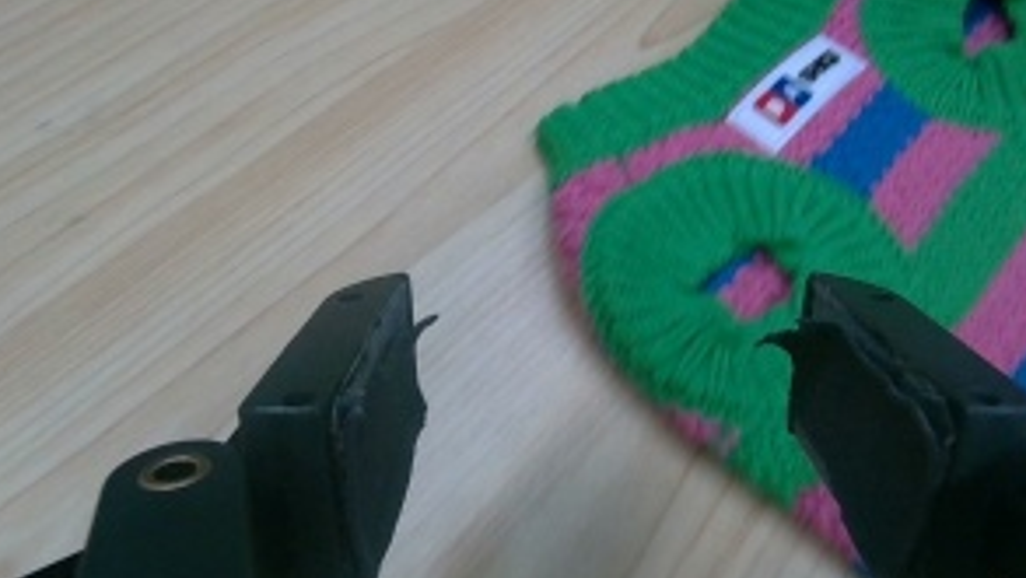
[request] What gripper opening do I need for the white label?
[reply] Around 0.014 meters
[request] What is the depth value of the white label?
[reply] Around 0.176 meters
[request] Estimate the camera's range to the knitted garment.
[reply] Around 0.174 meters
